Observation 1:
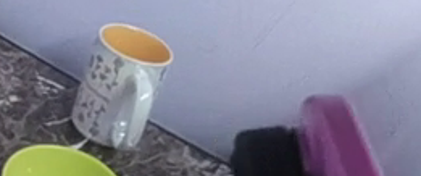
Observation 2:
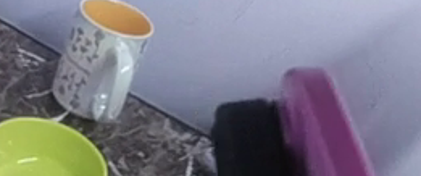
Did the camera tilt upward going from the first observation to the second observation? No.
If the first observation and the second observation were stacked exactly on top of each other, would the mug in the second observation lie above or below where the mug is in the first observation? Above.
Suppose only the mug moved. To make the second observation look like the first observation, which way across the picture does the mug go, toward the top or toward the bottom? Toward the bottom.
